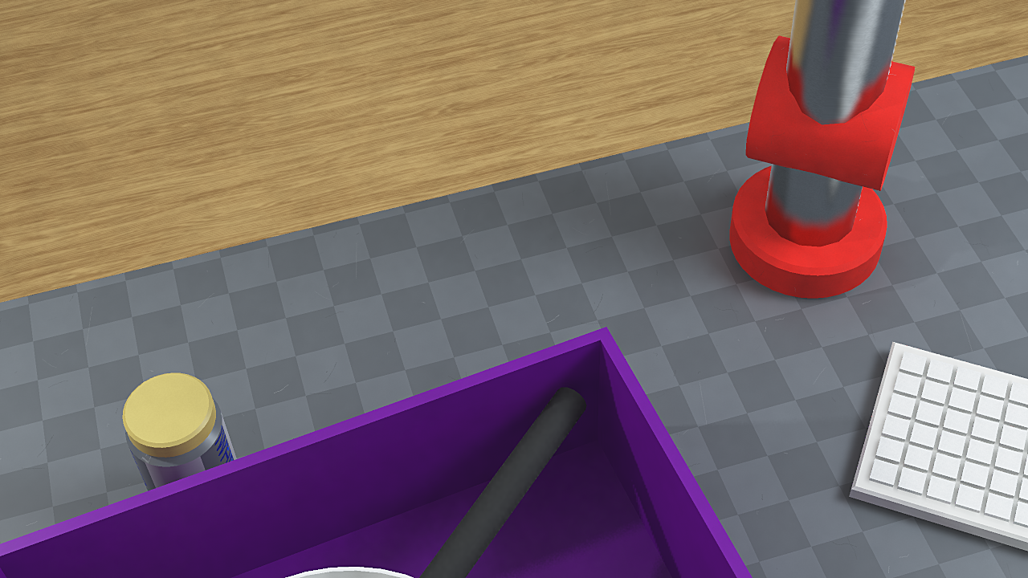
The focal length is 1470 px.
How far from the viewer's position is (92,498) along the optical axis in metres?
1.008

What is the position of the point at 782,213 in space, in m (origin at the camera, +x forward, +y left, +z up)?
(1.073, -0.196, 0.055)

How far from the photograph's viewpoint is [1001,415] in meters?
1.012

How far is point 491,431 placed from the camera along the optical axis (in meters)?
0.959

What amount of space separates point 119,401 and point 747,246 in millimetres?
472

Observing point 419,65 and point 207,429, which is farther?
point 419,65

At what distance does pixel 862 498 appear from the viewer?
3.232 ft

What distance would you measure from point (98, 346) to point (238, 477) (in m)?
0.259

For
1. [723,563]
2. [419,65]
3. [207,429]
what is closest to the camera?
[723,563]

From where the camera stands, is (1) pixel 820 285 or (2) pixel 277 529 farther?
(1) pixel 820 285

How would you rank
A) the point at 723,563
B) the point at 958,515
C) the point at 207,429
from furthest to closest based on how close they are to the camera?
the point at 958,515 > the point at 207,429 > the point at 723,563

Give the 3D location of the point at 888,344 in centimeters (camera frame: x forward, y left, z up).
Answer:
(106.9, -27.3, -4.1)

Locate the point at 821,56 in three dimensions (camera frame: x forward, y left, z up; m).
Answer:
(0.933, -0.196, 0.148)

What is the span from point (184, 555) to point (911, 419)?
495 millimetres

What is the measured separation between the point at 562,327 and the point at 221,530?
303 mm

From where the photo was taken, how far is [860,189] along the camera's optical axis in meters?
1.055

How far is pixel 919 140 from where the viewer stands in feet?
3.922

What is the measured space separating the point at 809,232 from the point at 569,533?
28.7 cm

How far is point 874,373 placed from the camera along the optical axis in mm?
1054

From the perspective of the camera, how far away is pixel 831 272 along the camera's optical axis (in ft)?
3.515

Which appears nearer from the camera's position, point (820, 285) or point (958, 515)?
point (958, 515)

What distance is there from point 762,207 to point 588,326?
161 mm

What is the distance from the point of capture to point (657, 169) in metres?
1.183
